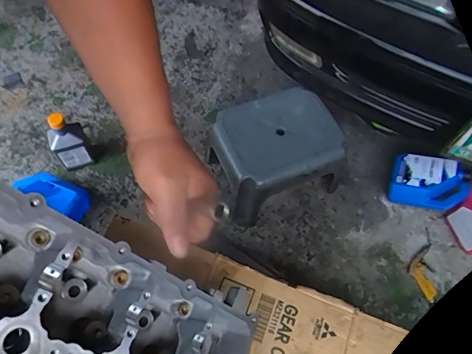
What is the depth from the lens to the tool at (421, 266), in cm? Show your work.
Opposite edges: (425, 227), (434, 302)
Real span across the view ≈ 22.3 cm
Span in the image = √((434 − 425)² + (302 − 227)²) = 76 px
Focal length ≈ 370 px
Distance from the camera = focal length × real span ÷ span in the image = 370 × 22.3 ÷ 76 = 108.6 cm
